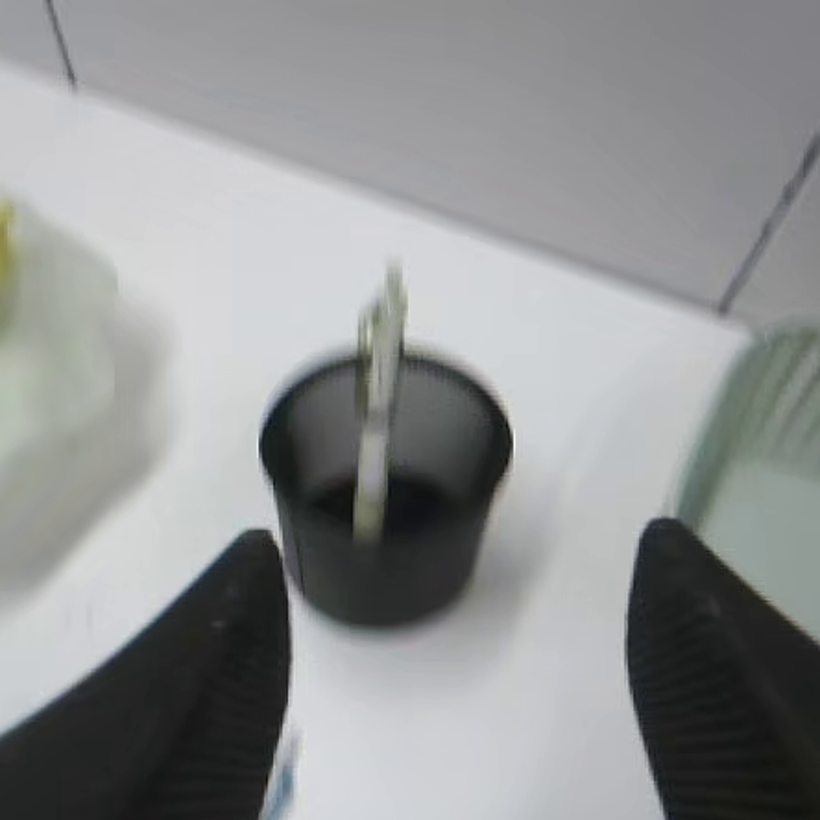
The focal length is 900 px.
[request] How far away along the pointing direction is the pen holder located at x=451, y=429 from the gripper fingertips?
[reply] roughly 20.4 cm
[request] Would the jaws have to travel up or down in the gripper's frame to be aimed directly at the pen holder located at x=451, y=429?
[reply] down
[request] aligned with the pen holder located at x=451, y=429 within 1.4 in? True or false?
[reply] false
